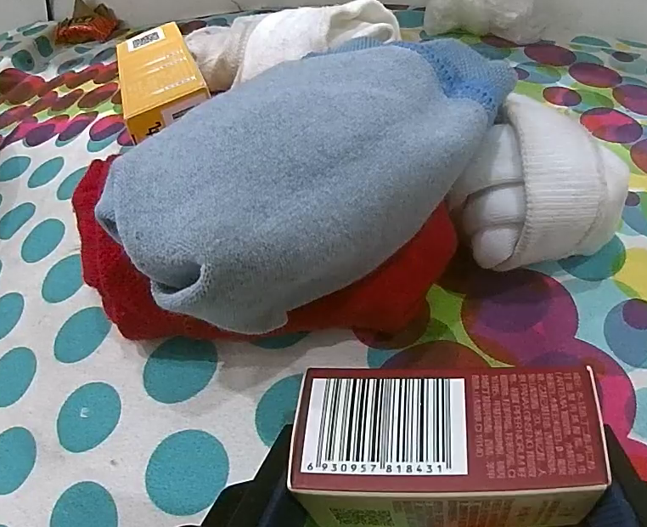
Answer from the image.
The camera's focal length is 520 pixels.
**Is pixel <282, 518> more than 1.5 in from where the picture was taken? (Y/N)**
Y

**Pixel <251, 506> nearer to the lens than pixel <414, 98>? (Y/N)**
Y

**Can you tell me whether pixel <188, 167> or pixel <58, 455> is closer to the camera?**
Pixel <188, 167>

